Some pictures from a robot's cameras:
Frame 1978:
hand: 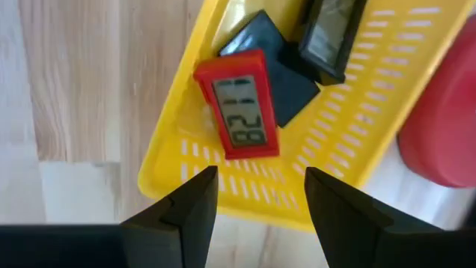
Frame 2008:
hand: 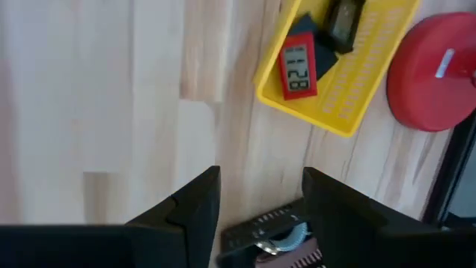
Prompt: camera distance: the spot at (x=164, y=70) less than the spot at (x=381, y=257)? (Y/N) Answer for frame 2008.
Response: N

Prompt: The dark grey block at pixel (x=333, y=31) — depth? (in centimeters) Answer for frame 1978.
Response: Close to 13.3 cm.

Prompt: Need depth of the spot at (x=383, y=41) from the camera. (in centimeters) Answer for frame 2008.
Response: I'd say 23.9 cm.

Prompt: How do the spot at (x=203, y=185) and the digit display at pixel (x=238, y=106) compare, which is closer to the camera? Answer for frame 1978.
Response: The spot at (x=203, y=185) sits closer.

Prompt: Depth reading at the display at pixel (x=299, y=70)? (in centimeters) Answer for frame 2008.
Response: It's 24.1 cm away.

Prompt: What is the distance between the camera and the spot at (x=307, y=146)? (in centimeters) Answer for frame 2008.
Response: 29.8 cm from the camera.

